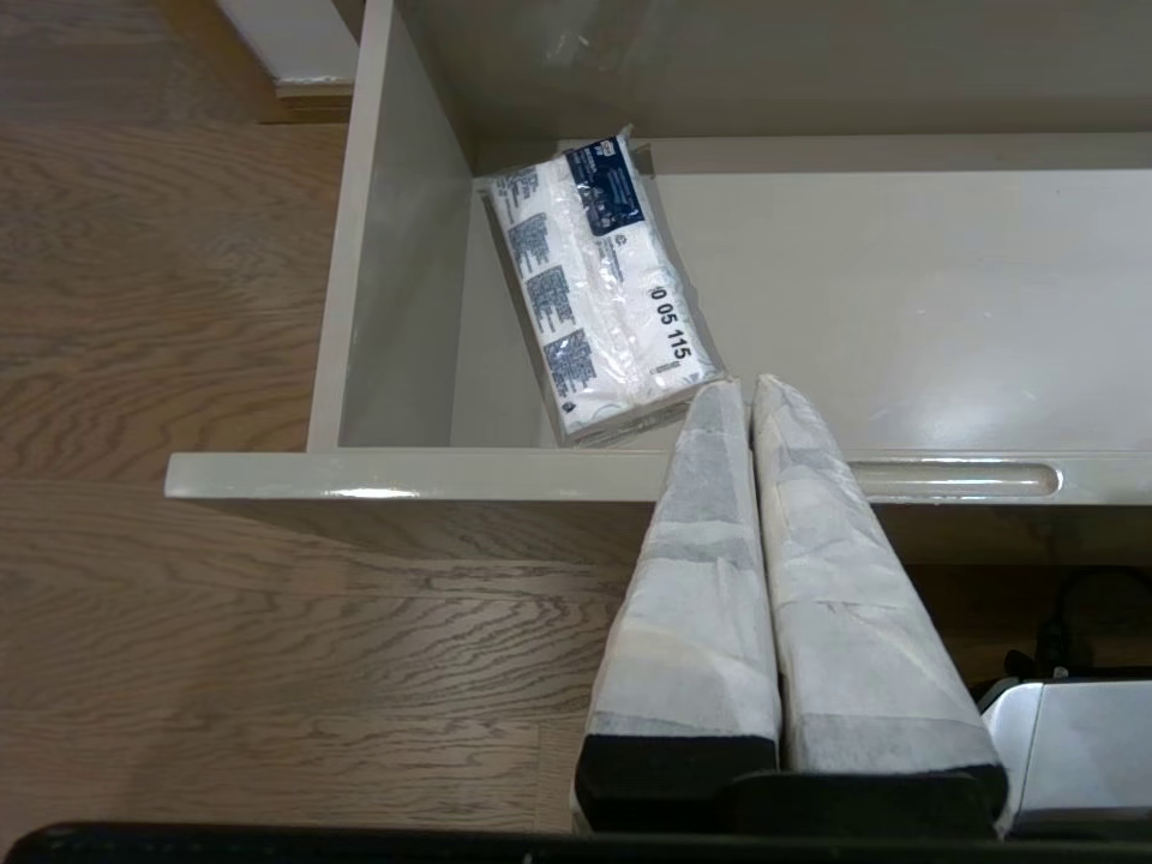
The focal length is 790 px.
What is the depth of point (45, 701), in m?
0.90
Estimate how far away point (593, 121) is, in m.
0.55
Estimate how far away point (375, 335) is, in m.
0.40
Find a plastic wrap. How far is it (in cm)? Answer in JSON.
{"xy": [624, 364], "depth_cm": 48.7}
